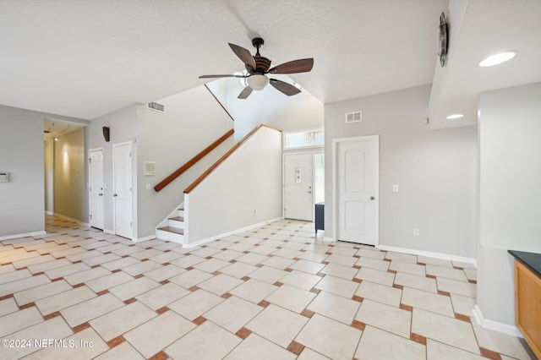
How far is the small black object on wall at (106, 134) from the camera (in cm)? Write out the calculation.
Edge pixels: (106, 126), (106, 142)
Physical size: about 36.4 cm
Apparent size = 142 - 126 = 16 px
Focal length: about 230 px
Distance = focal length * physical size / apparent size = 230 * 36.4 / 16 = 523.2 cm
